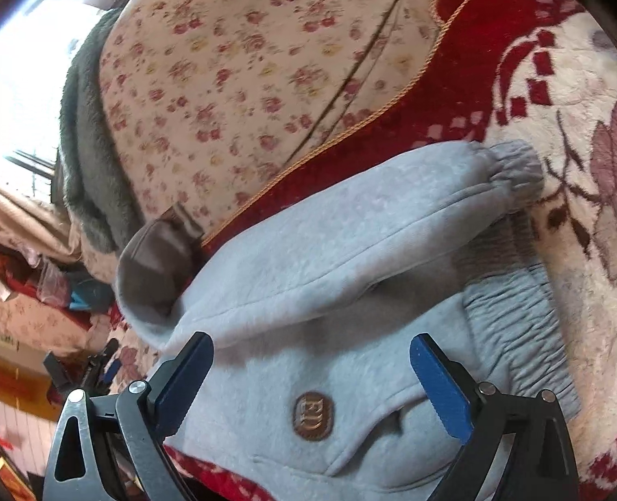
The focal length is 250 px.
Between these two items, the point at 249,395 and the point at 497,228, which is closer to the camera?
the point at 497,228

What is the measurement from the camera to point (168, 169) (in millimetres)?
428

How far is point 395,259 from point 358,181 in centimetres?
7.6

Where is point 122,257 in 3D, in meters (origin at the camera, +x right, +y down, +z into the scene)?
(-0.351, 0.009, 0.374)

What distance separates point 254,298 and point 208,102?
0.34 metres

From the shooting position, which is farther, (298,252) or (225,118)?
(225,118)

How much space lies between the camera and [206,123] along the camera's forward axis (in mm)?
362

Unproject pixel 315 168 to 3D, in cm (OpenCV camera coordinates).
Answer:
(0.9, -12.2, 35.4)

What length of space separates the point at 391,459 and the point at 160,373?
0.12 metres

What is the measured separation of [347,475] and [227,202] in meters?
0.44

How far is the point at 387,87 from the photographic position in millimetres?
273

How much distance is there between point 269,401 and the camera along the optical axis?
17.2cm

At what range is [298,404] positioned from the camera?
150 mm

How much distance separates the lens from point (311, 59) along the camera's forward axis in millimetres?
275

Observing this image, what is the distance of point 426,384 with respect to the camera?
87 millimetres

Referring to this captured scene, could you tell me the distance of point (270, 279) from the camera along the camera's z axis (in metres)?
0.20

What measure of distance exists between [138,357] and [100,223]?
41.2cm

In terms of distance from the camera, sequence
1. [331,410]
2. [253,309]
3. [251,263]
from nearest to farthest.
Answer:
[331,410], [253,309], [251,263]

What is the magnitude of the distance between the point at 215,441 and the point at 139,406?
0.803ft

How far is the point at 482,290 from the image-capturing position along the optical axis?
115mm

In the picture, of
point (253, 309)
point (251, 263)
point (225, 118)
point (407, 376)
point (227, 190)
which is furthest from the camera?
point (227, 190)

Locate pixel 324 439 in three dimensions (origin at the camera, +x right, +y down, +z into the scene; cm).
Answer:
(1.0, 12.0, 12.6)

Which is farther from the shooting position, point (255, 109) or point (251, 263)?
point (255, 109)
